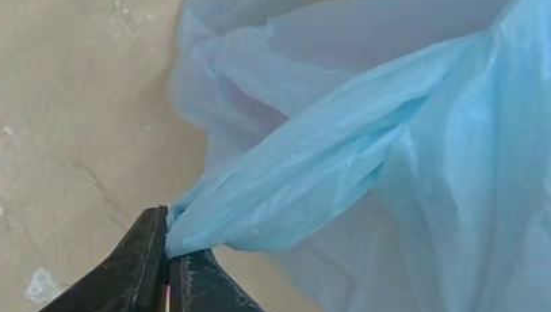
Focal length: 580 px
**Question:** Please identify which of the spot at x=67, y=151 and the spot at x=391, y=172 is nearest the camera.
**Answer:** the spot at x=391, y=172

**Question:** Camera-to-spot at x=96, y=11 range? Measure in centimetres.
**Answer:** 25.6cm

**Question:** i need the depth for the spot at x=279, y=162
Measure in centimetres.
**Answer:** 11.8cm

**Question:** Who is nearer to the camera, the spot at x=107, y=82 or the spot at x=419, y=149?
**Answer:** the spot at x=419, y=149

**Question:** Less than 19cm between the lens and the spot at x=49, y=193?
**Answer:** no

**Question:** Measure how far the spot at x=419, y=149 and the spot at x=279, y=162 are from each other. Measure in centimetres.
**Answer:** 3.1cm

